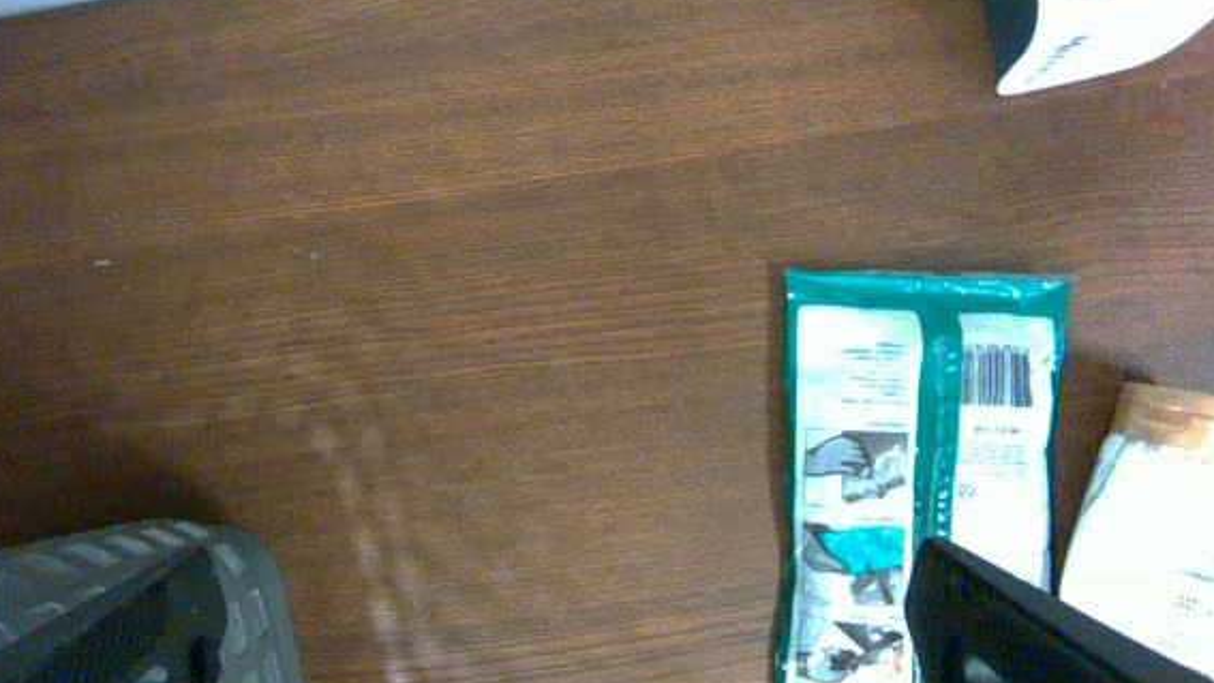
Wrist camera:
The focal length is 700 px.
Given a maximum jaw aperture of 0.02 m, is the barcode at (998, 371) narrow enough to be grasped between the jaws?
no

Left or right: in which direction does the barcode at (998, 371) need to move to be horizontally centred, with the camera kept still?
left

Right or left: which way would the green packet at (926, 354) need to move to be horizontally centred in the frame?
left

